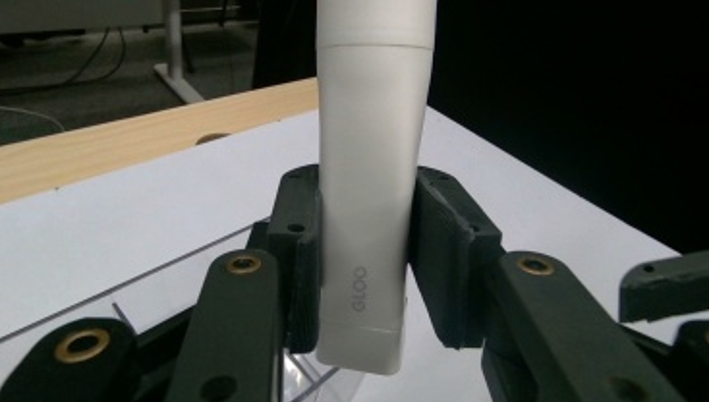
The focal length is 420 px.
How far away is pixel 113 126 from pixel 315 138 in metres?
0.192

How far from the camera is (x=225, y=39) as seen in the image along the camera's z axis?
6.730ft

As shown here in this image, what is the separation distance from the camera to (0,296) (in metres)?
0.221

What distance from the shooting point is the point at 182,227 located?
0.943ft

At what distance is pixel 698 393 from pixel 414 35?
0.246 feet

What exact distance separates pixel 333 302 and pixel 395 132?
42mm

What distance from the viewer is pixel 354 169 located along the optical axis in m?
0.093

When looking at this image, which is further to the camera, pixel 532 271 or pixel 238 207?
pixel 238 207

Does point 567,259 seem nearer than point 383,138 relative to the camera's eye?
No

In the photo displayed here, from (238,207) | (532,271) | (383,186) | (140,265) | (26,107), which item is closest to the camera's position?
(532,271)

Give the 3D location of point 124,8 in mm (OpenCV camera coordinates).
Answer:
(-779, -652, 1376)

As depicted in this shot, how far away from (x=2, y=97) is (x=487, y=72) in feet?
4.851

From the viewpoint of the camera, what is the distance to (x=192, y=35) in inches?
78.40

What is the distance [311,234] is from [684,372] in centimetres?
6.1

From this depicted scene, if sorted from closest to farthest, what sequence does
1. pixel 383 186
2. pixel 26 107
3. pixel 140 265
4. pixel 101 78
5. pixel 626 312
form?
1. pixel 383 186
2. pixel 626 312
3. pixel 140 265
4. pixel 26 107
5. pixel 101 78

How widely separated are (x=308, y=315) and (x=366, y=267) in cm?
2.3

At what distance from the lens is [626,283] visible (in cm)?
14.8

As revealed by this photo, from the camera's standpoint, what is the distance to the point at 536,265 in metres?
0.074

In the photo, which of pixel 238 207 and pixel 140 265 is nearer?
pixel 140 265

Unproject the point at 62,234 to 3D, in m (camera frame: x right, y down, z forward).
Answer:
(-0.187, 0.022, 0.259)

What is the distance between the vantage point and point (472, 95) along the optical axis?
72.3 cm

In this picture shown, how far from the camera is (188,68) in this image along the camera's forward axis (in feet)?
5.716

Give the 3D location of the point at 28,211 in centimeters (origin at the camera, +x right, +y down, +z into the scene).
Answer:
(-21.6, 0.7, 26.7)
